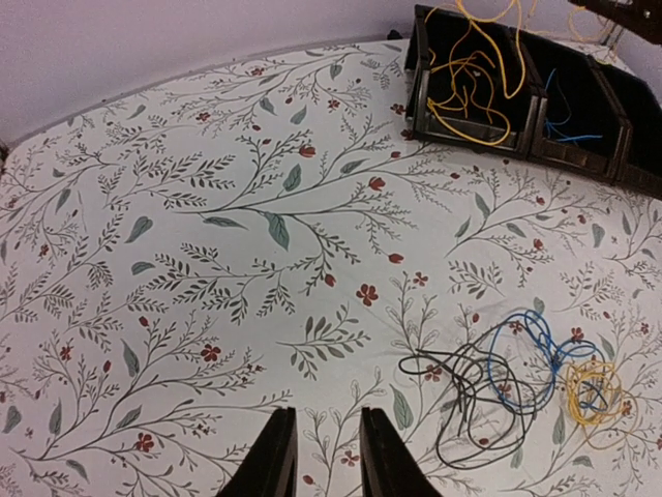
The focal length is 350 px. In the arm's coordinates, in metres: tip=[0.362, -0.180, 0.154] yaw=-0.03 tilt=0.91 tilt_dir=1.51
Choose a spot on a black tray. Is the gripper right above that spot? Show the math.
Black tray: pixel (447, 26)
Spot straight below the gripper: (320, 413)
Error right in the picture ~ 0.145 m
Error up in the picture ~ 0.391 m
Picture right, in the arm's axes = (cos(yaw), sin(yaw)) = (cos(-0.03), sin(-0.03)) = (1.000, -0.030)
Picture up, in the arm's axes = (-sin(yaw), cos(yaw)) = (0.030, 1.000)
Move = error right * picture right + error up * picture up = 0.145 * (1.000, -0.030) + 0.391 * (0.030, 1.000) = (0.157, 0.387) m
New position = tip + move = (0.362, -0.180) + (0.157, 0.387) = (0.519, 0.207) m
Length of the move = sqrt(0.157**2 + 0.387**2) = 0.418 m
Lined up (within 0.02 m)? 0.418 >= 0.02, so no
